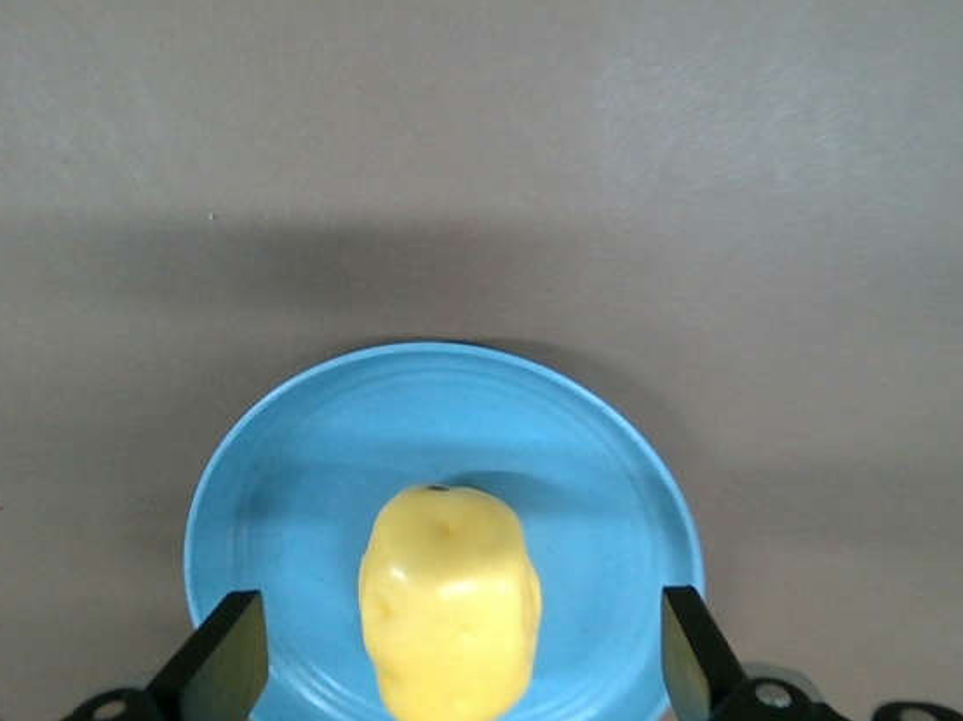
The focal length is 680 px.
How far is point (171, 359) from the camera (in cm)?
26.6
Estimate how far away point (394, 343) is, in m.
0.246
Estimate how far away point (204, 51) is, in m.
0.238
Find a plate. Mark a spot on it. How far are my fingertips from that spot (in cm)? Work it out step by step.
Where the fingertips would meet: pixel (464, 606), depth ≈ 16.4 cm
Plate: pixel (378, 420), depth ≈ 25.8 cm
Ahead = object depth - fingertip depth = 25.8 - 16.4 = 9.4 cm
Right of the fingertips ≈ -3.9 cm
Down from the fingertips ≈ -3.7 cm
Straight-line distance = √(ahead² + right² + down²) = √(9.4² + (-3.9)² + (-3.7)²) = 10.8 cm
